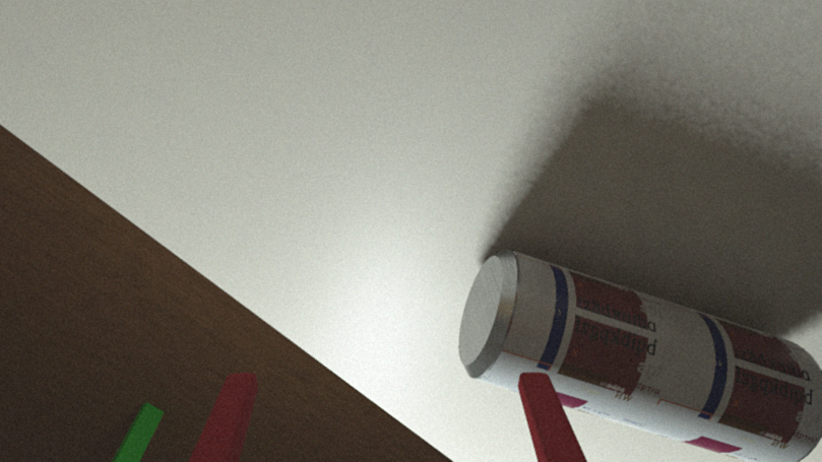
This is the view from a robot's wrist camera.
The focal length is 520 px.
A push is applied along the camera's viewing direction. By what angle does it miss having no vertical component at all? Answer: Approximately 45°
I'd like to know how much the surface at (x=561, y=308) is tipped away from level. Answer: Approximately 71°
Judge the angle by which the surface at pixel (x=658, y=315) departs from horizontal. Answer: Approximately 86°
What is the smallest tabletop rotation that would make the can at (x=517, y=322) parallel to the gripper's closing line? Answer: Approximately 16°
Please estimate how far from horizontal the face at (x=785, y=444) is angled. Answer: Approximately 20°
